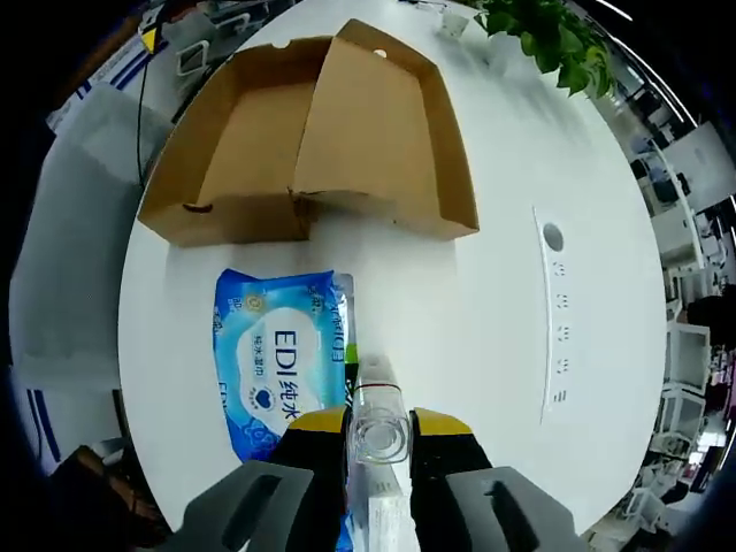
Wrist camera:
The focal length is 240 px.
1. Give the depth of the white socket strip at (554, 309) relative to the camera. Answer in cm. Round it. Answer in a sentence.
The distance between the lens and the white socket strip at (554, 309) is 25 cm.
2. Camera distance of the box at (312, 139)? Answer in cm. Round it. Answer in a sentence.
From where the picture was taken, the box at (312, 139) is about 15 cm away.
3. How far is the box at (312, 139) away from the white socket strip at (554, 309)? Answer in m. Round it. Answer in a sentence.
The distance separating the box at (312, 139) and the white socket strip at (554, 309) is roughly 0.32 m.
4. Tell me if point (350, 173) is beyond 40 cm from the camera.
no
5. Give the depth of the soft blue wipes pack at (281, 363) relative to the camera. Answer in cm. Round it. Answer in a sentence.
Along the camera's viewing axis, the soft blue wipes pack at (281, 363) is 18 cm out.
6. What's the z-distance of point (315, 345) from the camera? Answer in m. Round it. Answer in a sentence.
The camera is separated from point (315, 345) by 0.18 m.
